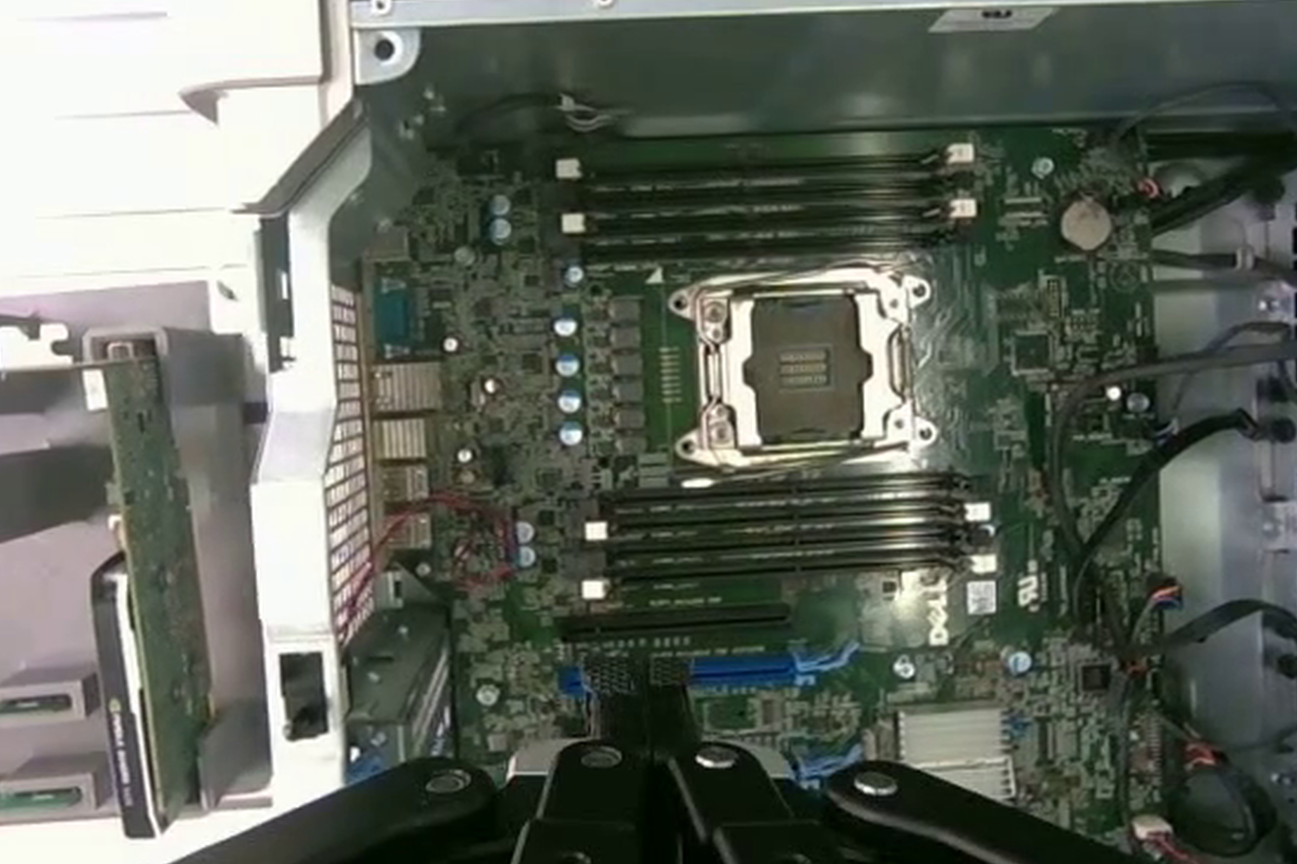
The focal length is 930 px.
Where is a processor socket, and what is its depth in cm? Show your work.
Pixel: (813, 366)
Edge pixels: (699, 374), (910, 358)
Span in pixels = √((910 − 699)² + (374 − 358)²) = 212 px
True span ≈ 8.3 cm
Depth = focal length × true span ÷ span in pixels = 930 × 8.3 ÷ 212 = 36.4 cm
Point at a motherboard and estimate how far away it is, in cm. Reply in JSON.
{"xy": [1025, 323], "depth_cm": 36.4}
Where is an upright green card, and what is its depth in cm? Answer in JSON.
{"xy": [154, 559], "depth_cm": 31.2}
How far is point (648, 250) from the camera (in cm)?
35.6
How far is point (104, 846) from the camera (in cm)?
37.8
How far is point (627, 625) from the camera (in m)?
0.360
